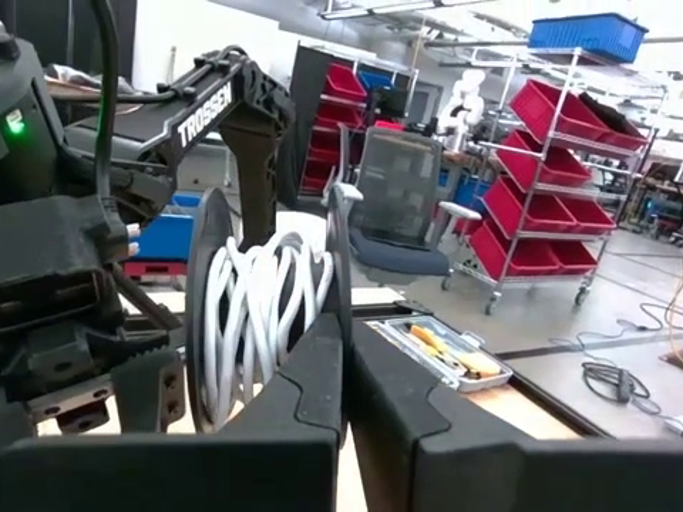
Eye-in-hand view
Query: How much greater is the camera distance to the spot at (505,413) than to the spot at (446,408)?
Result: 0.63 m.
Query: The reel near (255,320) vs the spot at (636,370): is the first one farther from the camera? Yes or no?
Result: No.
Query: Checking: how far is the spot at (443,117) from my camera right now?
Result: 3.62 m.
Query: Quick one: depth of the spot at (404,78)?
Result: 5.48 m.
Query: Find the distance between the spot at (623,300) and the camera.
Result: 4.32 m.
Query: i need the depth for the spot at (679,306)
Result: 4.30 m.
Query: Tell me the distance between the reel near (255,320) and the spot at (679,306).
Result: 5.15 m.
